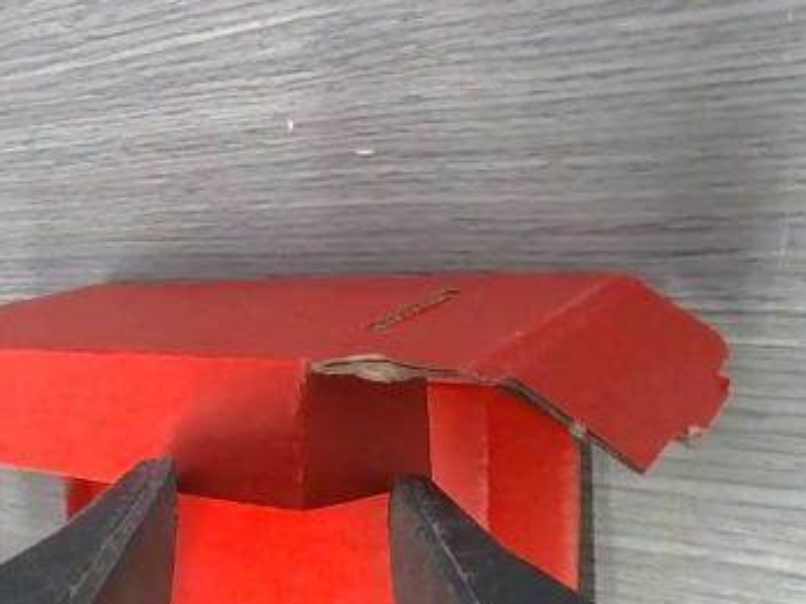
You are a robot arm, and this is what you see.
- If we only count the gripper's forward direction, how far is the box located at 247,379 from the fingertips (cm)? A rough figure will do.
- Roughly 1 centimeter
